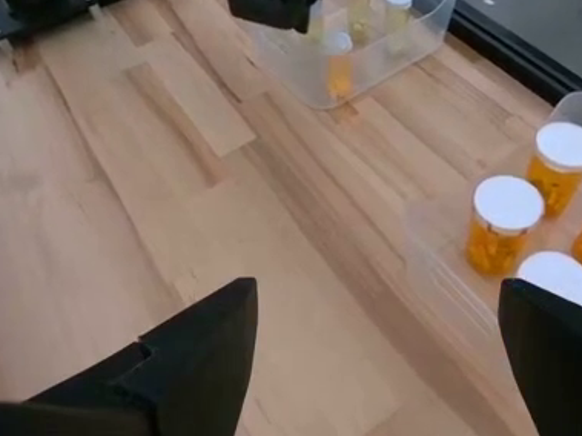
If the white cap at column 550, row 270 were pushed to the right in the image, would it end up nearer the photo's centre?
no
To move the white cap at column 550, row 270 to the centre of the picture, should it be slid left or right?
left
